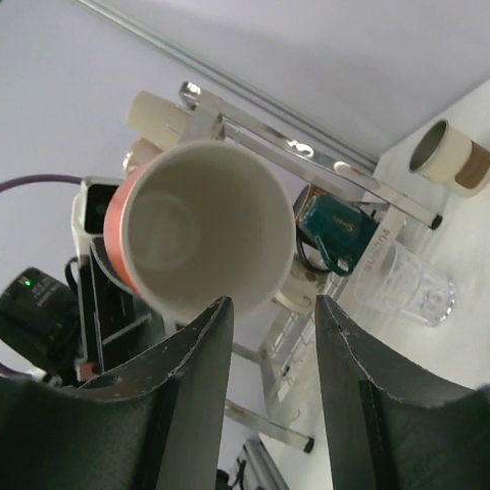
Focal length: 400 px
Prompt: Determine how far the end effector tips are from the dark mug at 335,225. Tell me briefly.
Response: Distance from the claw tips to the dark mug at 335,225 is estimated at 0.450m.

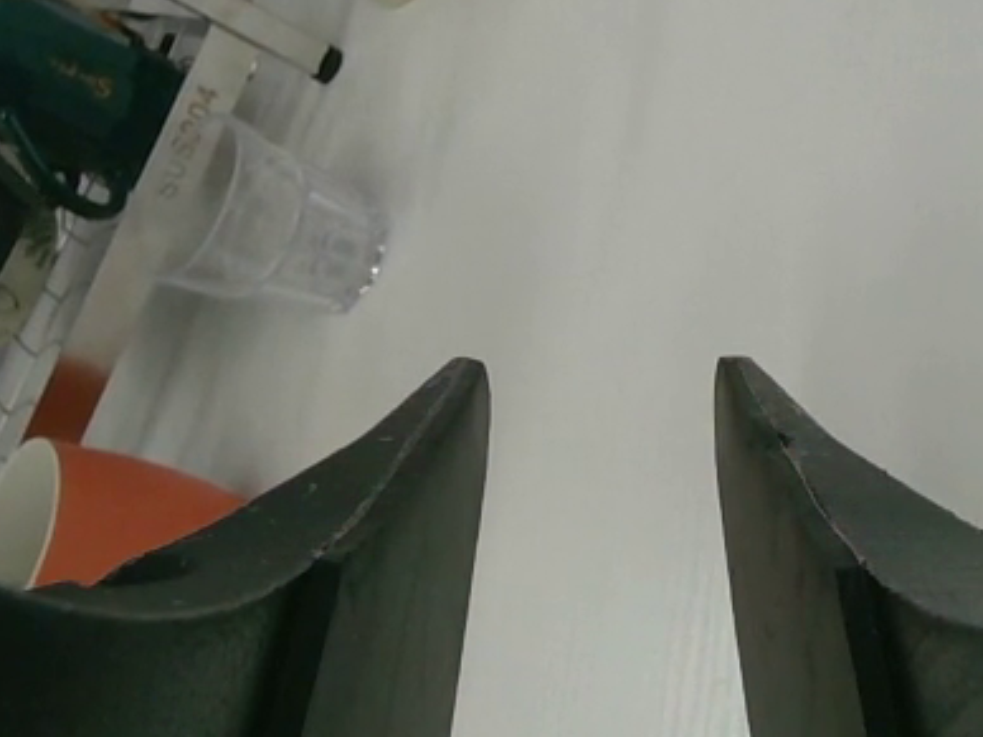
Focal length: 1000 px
Prompt: Determine how far the end effector tips are from the orange cup at 69,512. Tell me briefly.
Response: Distance from the claw tips to the orange cup at 69,512 is estimated at 0.349m.

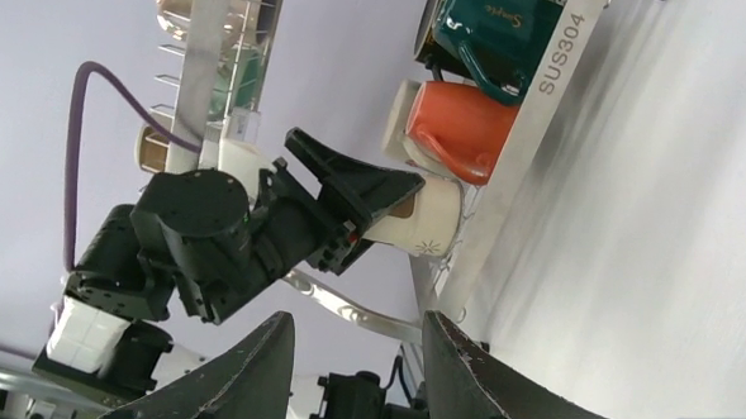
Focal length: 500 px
Prompt: Determine how far the end effector tips are from the dark teal mug at 494,25. Tell me briefly.
Response: Distance from the claw tips to the dark teal mug at 494,25 is estimated at 0.382m.

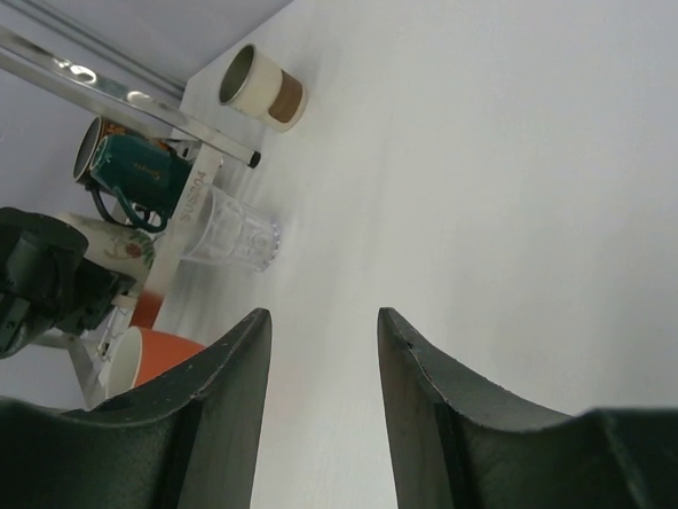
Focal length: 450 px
Prompt: Determine how far the end effector tips are from the orange cup at 147,352. Tell me briefly.
Response: Distance from the claw tips to the orange cup at 147,352 is estimated at 0.335m.

